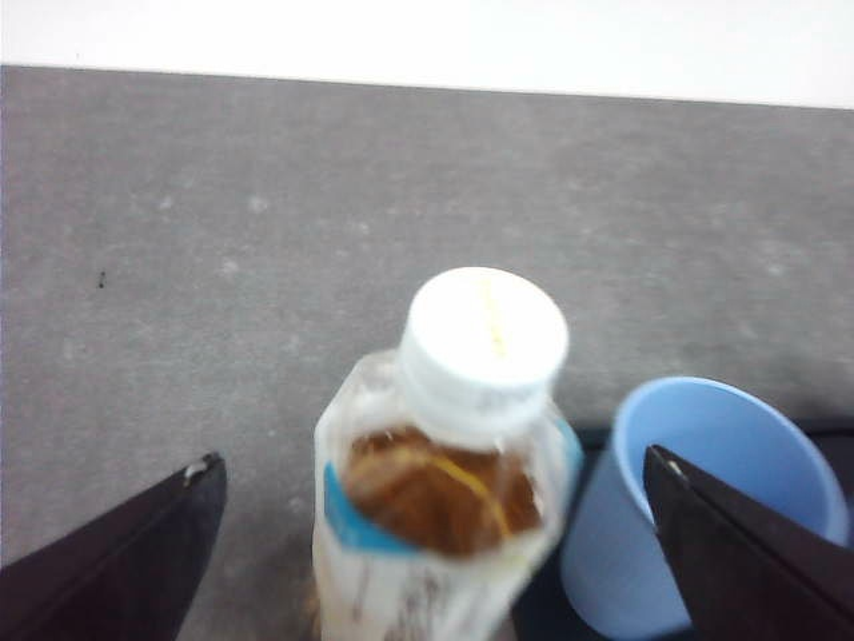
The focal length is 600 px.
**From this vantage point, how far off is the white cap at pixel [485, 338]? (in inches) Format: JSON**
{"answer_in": 4.5}

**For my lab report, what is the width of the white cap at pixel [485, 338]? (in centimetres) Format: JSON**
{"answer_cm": 3.2}

